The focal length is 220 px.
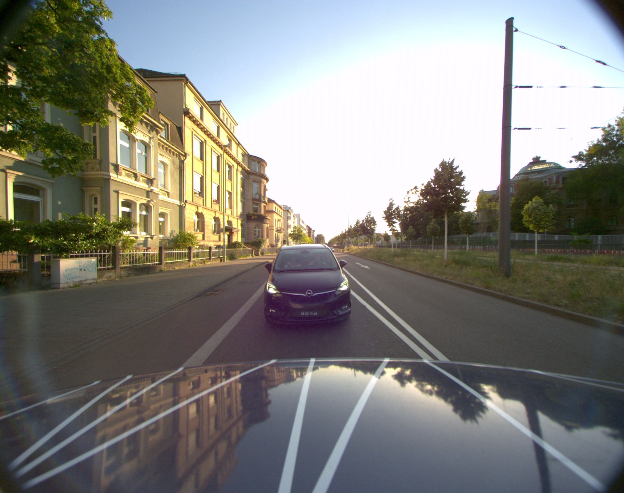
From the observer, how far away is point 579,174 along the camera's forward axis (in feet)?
156

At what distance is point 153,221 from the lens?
47.7ft

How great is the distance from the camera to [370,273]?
1226cm

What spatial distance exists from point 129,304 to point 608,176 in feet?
265

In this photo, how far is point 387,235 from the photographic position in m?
70.8

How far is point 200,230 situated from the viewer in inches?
899

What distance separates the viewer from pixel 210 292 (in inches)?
325

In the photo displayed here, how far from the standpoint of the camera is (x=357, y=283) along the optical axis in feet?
30.6

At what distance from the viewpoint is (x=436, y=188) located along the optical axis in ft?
41.8

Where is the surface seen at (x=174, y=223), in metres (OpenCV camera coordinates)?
(-11.61, -2.14, 18.35)

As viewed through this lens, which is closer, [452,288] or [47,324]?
[47,324]

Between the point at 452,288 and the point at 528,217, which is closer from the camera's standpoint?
the point at 452,288

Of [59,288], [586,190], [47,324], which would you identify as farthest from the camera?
[586,190]

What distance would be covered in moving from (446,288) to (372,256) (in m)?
17.2

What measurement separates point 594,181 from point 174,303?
72.0m

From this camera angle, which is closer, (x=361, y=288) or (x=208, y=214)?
(x=361, y=288)

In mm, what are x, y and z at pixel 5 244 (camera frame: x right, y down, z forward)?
(-9159, -123, 6518)

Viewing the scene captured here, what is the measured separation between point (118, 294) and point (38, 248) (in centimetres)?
261

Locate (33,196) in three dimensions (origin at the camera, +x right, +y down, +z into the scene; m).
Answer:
(-12.42, -2.33, 9.74)

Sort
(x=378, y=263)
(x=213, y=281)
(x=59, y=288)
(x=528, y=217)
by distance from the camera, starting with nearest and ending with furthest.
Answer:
(x=59, y=288) < (x=213, y=281) < (x=378, y=263) < (x=528, y=217)

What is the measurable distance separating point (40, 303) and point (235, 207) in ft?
86.3

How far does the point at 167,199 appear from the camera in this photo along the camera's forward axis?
57.5 feet

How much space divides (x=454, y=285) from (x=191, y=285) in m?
10.0
